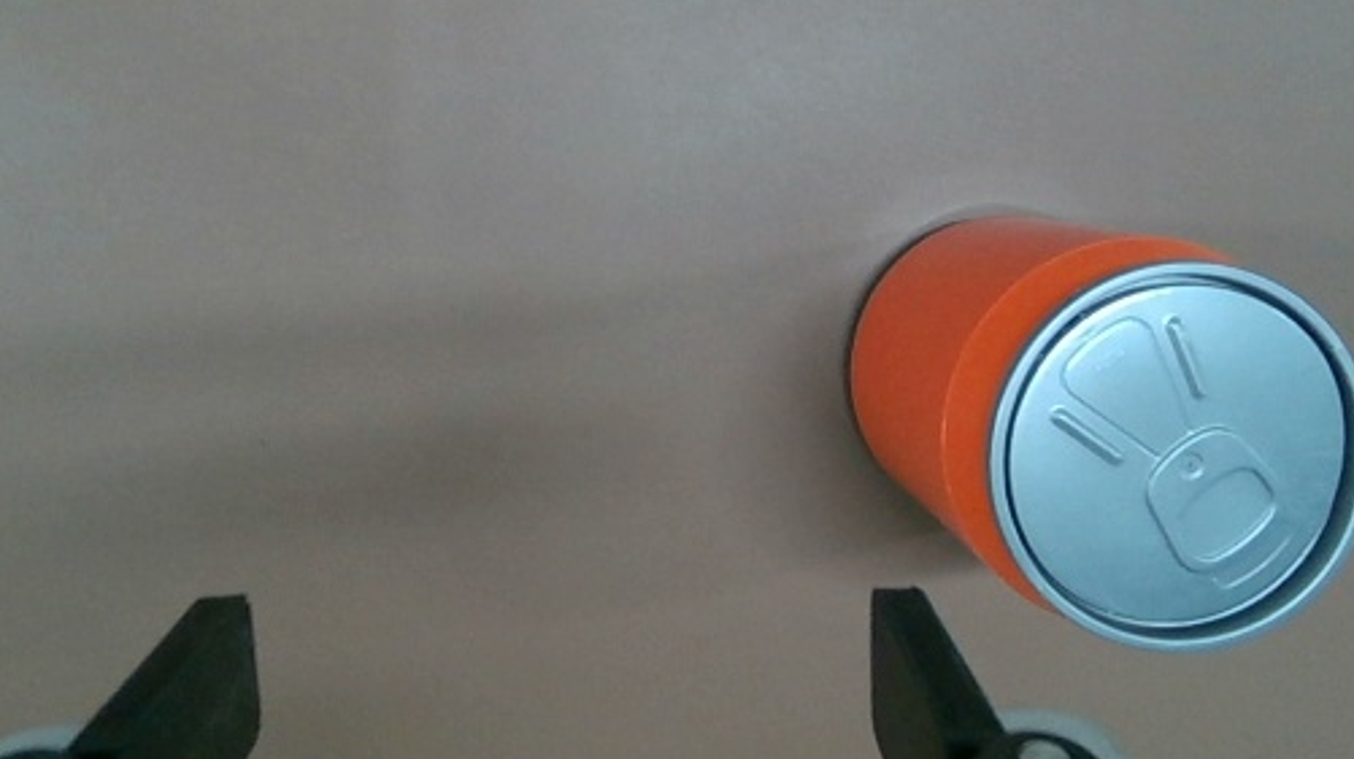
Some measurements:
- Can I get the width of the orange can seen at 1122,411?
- About 16.2 cm.
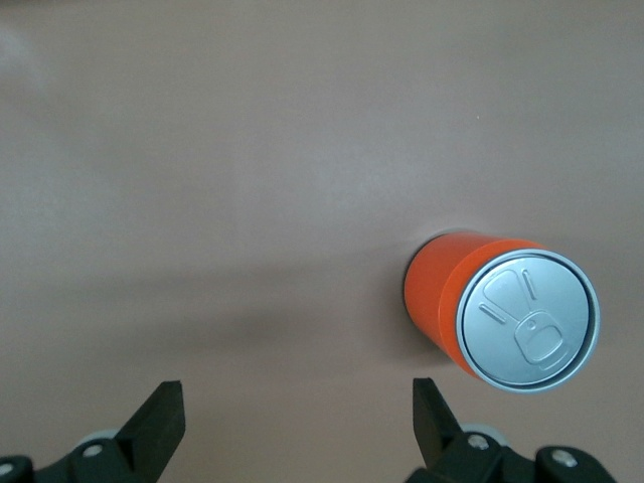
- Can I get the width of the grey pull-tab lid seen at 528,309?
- About 16.3 cm.
